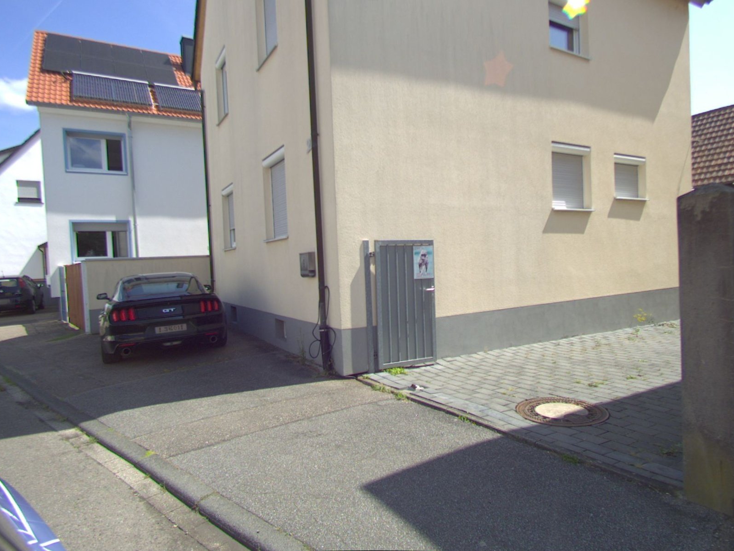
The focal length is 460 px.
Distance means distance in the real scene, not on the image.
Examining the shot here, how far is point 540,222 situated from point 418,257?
2582 millimetres

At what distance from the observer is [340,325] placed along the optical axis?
5.56m

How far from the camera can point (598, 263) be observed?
26.4 ft

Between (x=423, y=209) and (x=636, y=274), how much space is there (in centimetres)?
516

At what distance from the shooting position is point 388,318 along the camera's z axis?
18.9ft

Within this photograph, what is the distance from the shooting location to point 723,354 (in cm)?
592

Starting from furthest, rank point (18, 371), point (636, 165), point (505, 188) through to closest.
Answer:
1. point (636, 165)
2. point (18, 371)
3. point (505, 188)

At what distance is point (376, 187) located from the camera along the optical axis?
227 inches

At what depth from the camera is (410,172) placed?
600 centimetres

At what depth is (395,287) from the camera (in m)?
5.86

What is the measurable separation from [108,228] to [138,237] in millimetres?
965

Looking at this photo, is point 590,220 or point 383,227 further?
point 590,220

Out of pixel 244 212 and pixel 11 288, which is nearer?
pixel 244 212

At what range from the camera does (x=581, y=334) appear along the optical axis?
770cm

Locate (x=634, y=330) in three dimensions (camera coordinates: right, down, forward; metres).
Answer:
(4.71, 0.95, 7.99)

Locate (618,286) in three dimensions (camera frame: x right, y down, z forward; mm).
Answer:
(4648, 200, 8385)

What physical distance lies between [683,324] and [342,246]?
7.15 meters

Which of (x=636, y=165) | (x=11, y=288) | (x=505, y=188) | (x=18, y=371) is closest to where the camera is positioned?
(x=505, y=188)

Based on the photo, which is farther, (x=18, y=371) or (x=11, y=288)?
(x=11, y=288)

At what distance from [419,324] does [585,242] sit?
12.5ft

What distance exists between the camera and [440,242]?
6300 mm

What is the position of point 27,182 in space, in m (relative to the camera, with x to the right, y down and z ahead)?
(-17.87, -4.76, 24.42)

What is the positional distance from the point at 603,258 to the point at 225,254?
7.99 meters
